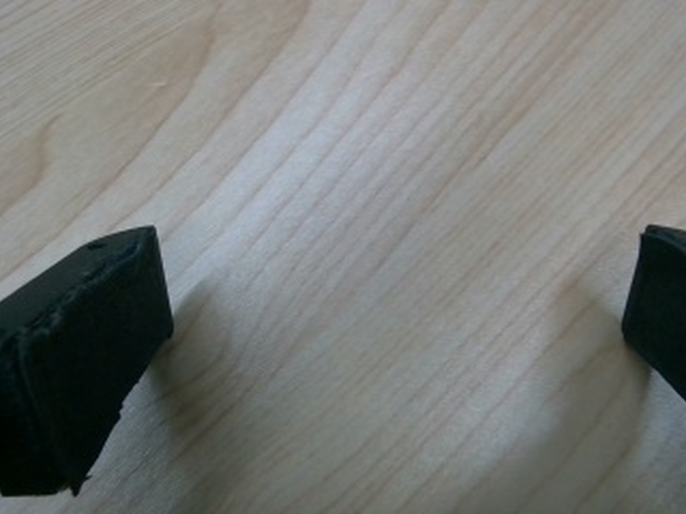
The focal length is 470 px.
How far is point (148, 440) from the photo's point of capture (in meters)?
0.090

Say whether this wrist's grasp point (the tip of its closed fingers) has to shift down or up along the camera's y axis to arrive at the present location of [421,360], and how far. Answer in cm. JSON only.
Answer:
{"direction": "down", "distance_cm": 1.9}

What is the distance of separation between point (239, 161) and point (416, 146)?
4.3 centimetres

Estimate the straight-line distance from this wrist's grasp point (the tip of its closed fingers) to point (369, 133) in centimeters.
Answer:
3.3

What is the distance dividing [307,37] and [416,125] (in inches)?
1.59

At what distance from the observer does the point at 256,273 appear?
10.1 cm

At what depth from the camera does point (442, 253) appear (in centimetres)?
10.1

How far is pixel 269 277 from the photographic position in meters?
0.101

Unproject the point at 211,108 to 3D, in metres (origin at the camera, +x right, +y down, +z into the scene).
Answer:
(-0.033, -0.037, 0.118)

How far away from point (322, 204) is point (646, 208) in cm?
7.5

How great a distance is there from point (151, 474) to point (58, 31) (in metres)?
0.118

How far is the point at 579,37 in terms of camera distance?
123 millimetres

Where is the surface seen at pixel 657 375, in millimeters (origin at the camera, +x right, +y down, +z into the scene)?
(63, 24, 90)

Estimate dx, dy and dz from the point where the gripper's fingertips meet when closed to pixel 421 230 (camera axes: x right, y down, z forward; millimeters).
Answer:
(2, -8, -7)

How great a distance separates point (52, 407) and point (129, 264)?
24 millimetres

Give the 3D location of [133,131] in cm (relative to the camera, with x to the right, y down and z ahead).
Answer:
(-5.1, -3.1, 11.6)

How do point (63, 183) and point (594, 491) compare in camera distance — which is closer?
point (594, 491)

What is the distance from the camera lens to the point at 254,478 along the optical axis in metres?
0.086

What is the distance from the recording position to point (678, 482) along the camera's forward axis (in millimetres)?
83

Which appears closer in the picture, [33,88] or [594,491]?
[594,491]

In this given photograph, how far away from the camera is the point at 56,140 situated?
0.116 metres

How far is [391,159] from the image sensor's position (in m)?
0.111

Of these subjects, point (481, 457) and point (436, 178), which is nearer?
point (481, 457)

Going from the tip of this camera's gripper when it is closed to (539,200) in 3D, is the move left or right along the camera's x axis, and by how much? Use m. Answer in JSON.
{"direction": "right", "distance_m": 0.030}

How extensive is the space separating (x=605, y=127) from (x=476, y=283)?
5.5cm
